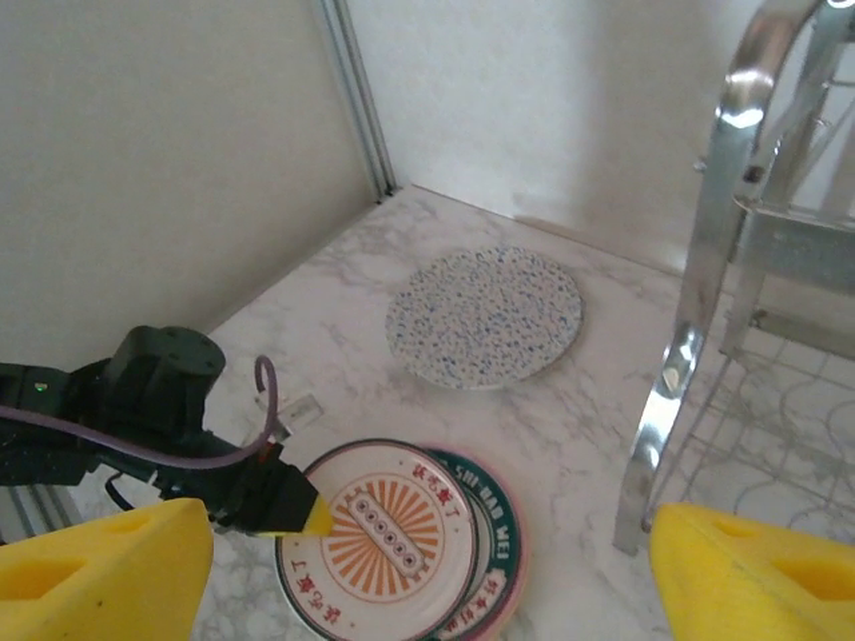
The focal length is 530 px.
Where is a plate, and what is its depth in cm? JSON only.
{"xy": [390, 574], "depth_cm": 46.5}
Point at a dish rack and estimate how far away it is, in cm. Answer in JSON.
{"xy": [767, 448], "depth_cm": 50.2}
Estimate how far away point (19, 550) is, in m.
0.071
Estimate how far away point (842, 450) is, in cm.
48.7
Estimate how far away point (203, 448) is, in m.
0.409
